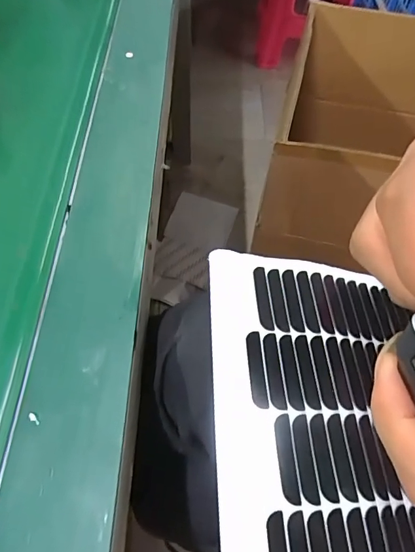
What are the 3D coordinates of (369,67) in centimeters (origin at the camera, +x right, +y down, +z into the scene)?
(28.2, -36.6, 73.7)

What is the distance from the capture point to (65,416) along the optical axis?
0.199 meters

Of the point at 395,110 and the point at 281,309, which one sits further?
the point at 395,110

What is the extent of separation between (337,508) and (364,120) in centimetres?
78.3

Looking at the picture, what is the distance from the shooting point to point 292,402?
0.207m

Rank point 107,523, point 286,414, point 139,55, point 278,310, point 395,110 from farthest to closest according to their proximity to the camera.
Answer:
1. point 395,110
2. point 139,55
3. point 278,310
4. point 286,414
5. point 107,523

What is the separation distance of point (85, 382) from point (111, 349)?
0.021 m

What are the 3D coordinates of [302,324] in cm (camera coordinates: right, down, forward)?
(5.0, 2.6, 22.9)

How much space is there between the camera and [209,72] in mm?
1512

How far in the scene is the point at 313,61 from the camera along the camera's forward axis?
0.729 meters

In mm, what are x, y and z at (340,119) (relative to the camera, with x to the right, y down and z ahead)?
(257, -305, 817)

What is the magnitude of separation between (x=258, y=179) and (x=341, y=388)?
1.106 metres

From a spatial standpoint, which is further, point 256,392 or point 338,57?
point 338,57

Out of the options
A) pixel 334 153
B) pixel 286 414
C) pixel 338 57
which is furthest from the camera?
pixel 338 57

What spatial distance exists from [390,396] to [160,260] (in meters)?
1.016

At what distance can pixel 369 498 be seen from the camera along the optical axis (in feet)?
0.637

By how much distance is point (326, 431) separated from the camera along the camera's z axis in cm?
20.3

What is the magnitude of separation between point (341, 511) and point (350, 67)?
74.8 centimetres

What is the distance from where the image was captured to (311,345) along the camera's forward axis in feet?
0.739

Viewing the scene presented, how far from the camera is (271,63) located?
1.782m

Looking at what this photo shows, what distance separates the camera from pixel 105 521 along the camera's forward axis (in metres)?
0.179

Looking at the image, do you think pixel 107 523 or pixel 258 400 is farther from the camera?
pixel 258 400

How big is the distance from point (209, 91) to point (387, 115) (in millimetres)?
883
